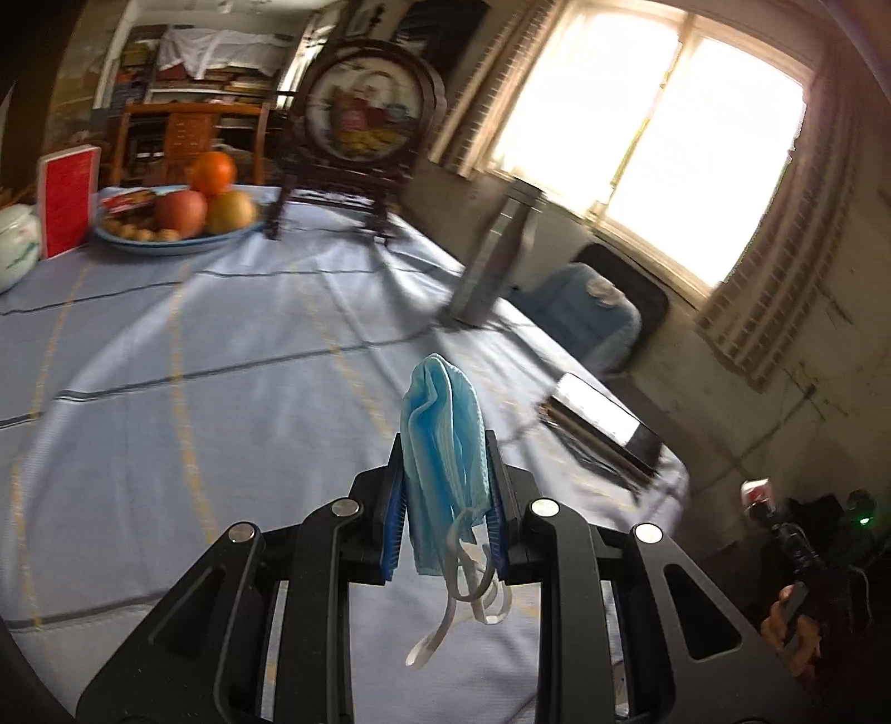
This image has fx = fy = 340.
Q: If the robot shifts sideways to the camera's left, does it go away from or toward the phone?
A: away from
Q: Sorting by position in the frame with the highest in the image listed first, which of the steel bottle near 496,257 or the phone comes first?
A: the steel bottle
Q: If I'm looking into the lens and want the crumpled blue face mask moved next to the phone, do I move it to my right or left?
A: left
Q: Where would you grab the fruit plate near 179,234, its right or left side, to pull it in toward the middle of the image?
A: right
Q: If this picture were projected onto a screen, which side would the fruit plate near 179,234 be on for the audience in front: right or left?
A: left
